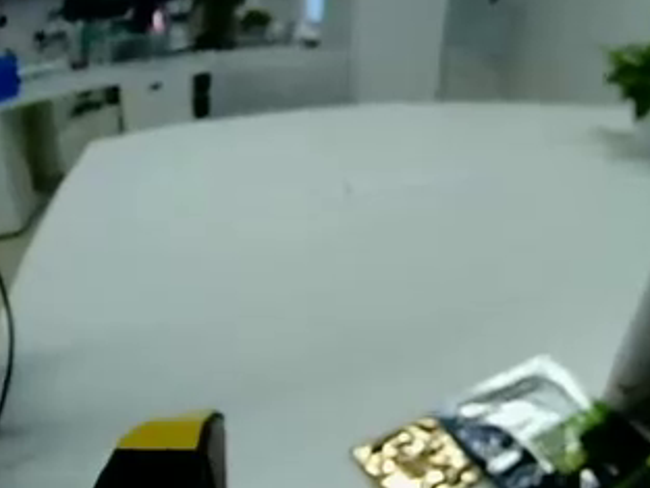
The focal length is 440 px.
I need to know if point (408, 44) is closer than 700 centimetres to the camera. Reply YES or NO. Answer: YES
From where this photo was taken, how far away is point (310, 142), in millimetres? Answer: 878 millimetres
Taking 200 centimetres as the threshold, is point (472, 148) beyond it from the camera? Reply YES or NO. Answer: NO
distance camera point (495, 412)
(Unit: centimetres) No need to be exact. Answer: 28 centimetres
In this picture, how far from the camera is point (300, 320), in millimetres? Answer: 392 millimetres
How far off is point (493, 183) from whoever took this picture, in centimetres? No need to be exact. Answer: 67 centimetres
